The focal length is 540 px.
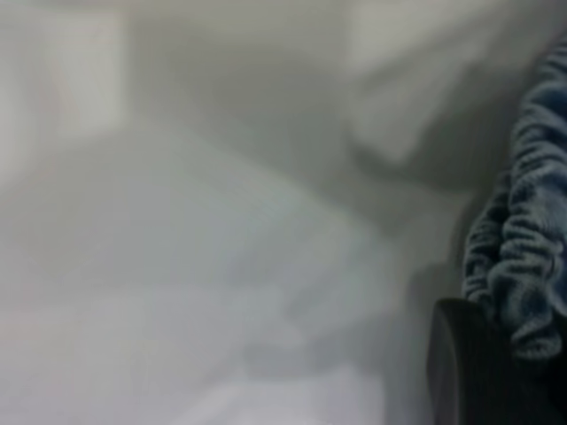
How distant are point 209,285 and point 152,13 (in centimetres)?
6.6

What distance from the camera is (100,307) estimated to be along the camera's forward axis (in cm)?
13.4

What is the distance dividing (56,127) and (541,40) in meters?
0.117

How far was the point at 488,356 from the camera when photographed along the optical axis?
101 millimetres

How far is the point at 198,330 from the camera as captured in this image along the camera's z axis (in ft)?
0.469

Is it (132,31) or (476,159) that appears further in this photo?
(476,159)

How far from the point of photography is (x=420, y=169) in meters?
0.142

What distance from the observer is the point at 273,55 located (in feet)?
0.404

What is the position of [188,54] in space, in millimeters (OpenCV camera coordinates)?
(-22, -36, 118)

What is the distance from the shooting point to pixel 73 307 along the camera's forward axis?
13.2 cm

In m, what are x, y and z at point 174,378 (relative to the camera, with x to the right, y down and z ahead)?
(-0.031, 0.043, 0.146)

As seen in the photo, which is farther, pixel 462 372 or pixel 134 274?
pixel 134 274

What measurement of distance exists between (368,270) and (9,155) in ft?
0.301

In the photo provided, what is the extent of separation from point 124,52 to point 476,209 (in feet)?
0.320

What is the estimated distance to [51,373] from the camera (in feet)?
0.448

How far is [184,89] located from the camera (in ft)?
0.396

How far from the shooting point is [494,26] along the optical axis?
5.27 inches

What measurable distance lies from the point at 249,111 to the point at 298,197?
2.5 centimetres

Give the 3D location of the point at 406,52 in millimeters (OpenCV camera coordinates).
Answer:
(28, -40, 131)
